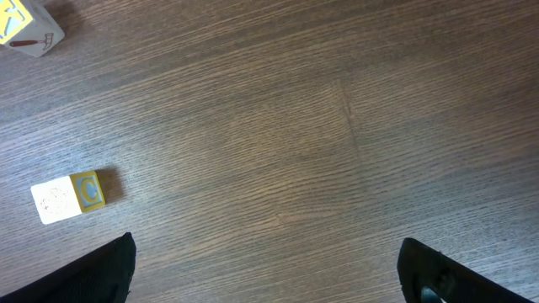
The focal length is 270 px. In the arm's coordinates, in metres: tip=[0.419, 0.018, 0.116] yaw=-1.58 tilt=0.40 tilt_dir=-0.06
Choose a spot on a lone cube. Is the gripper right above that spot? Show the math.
Lone cube: at (68, 195)
Where the gripper would land: (264, 189)
Offset right in the image ≈ -0.140 m
Offset up in the image ≈ 0.000 m
Image right, in the arm's axes = (cos(yaw), sin(yaw)) = (cos(-1.58), sin(-1.58)) = (-0.009, -1.000)
Image up, in the arm's axes = (-sin(yaw), cos(yaw)) = (1.000, -0.009)
Move = offset right × image right + offset up × image up = -0.140 × (-0.009, -1.000) + 0.000 × (1.000, -0.009) = (0.001, 0.140) m
Target = tip + move = (0.419, 0.018) + (0.001, 0.140) = (0.420, 0.158) m
Length of the move = √(0.001² + 0.140²) = 0.140 m
Lined up (within 0.02 m)? 0.140 ≥ 0.02, so no
